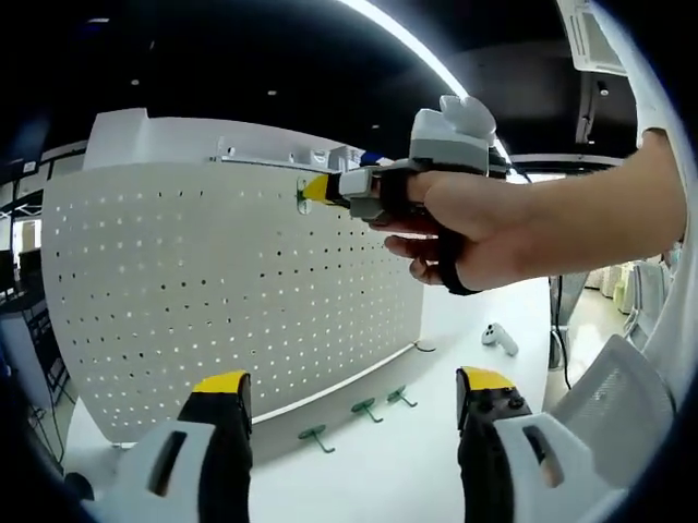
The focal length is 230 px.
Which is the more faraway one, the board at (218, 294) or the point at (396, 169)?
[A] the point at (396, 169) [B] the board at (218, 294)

[B] the board at (218, 294)

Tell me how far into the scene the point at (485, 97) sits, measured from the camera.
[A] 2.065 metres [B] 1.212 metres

[A] 2.065 metres

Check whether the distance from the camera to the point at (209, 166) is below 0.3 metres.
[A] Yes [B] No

[A] Yes

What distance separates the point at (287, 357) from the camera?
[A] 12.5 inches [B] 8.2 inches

[A] 12.5 inches

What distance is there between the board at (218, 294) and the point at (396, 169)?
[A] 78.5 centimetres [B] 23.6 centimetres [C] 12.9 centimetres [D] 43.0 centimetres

[B] 23.6 centimetres

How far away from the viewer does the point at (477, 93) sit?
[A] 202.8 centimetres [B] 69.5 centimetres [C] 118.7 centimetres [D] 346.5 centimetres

[A] 202.8 centimetres

